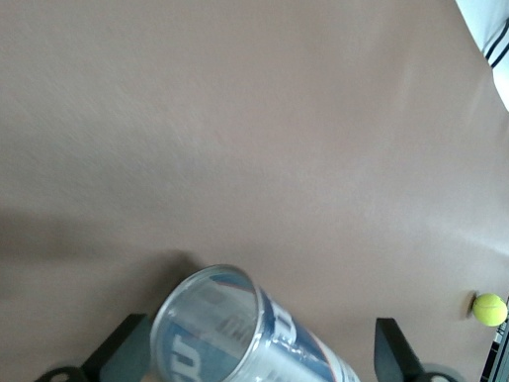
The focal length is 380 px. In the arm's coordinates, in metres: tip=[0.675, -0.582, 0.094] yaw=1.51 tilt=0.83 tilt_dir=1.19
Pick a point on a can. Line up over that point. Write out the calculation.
Can: pixel (254, 353)
Spot straight below the gripper: (152, 265)
Error right in the image ≈ 0.008 m
Error up in the image ≈ -0.022 m
Image right, in the arm's axes = (cos(yaw), sin(yaw)) = (cos(1.51), sin(1.51)) = (0.061, 0.998)
Image up, in the arm's axes = (-sin(yaw), cos(yaw)) = (-0.998, 0.061)
Move = error right × image right + error up × image up = 0.008 × (0.061, 0.998) + (-0.022) × (-0.998, 0.061) = (0.022, 0.007) m
Target = tip + move = (0.675, -0.582) + (0.022, 0.007) = (0.697, -0.575) m
Length of the move = √(0.022² + 0.007²) = 0.023 m
Lined up before the move (within 0.02 m)? 0.023 ≥ 0.02, so no
